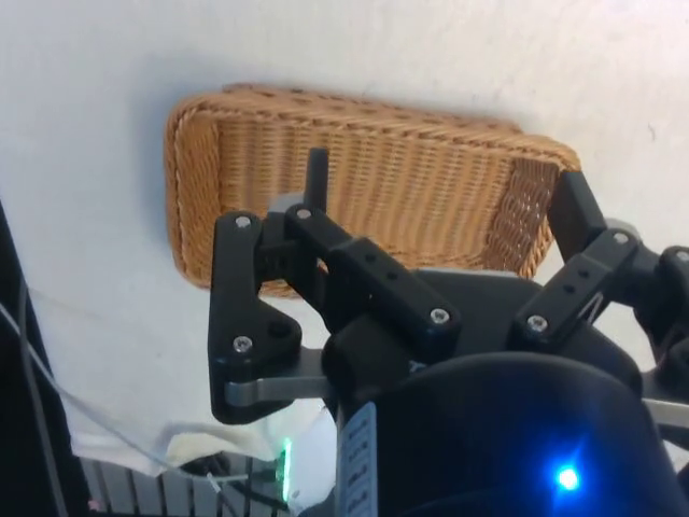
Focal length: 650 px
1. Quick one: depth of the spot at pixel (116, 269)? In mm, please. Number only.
625
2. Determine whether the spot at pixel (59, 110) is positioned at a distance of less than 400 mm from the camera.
no
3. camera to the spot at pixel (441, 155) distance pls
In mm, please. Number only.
521
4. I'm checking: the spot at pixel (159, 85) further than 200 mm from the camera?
yes
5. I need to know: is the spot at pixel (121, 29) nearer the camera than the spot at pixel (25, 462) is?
yes
